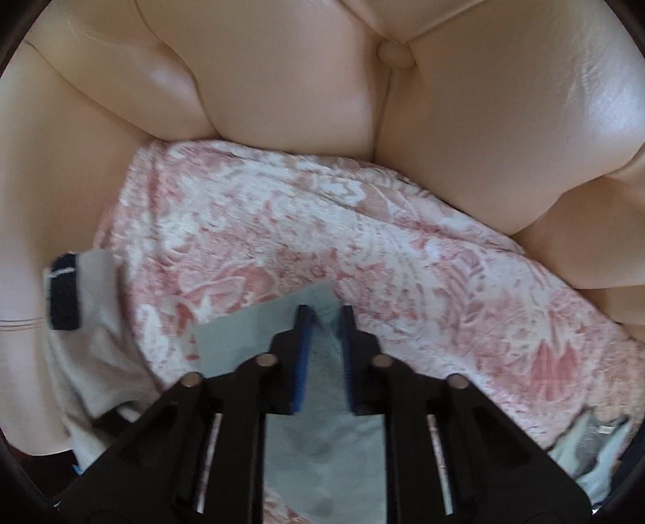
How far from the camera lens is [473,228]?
14.6 cm

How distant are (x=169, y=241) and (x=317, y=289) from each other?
0.11m

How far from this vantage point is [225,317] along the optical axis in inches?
5.36

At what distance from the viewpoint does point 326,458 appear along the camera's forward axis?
4.00 inches

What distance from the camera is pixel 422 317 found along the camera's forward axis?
0.438ft

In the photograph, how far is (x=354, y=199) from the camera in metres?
0.15

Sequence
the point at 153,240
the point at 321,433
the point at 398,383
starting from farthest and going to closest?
the point at 153,240, the point at 321,433, the point at 398,383

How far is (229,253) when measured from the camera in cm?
14.8

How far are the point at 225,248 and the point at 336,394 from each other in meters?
0.11

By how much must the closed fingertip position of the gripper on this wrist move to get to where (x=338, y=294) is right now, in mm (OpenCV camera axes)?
(8, -14, 7)

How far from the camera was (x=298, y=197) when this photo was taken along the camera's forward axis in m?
0.16

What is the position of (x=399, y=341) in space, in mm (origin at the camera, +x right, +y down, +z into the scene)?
(42, 47, 129)

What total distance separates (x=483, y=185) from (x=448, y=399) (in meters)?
0.12

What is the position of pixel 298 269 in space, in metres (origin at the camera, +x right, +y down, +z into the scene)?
(-0.014, 0.007, 0.143)

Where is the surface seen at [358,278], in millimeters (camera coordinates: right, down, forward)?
(19, 12, 140)

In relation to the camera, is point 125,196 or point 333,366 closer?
point 333,366

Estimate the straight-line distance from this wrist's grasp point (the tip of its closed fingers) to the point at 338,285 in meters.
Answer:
0.02

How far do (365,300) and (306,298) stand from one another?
33 mm

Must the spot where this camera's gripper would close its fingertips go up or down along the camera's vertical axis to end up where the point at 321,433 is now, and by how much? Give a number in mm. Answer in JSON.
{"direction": "down", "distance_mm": 62}

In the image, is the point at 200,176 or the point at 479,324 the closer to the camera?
the point at 479,324

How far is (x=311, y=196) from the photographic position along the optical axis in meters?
0.16

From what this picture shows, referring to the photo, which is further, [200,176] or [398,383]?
[200,176]

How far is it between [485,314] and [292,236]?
5.12 inches

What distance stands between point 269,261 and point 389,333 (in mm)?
81

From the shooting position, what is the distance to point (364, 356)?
83 mm

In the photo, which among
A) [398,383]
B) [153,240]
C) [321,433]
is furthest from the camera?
[153,240]

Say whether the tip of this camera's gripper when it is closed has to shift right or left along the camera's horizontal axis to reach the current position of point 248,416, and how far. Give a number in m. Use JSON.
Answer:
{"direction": "left", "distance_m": 0.020}
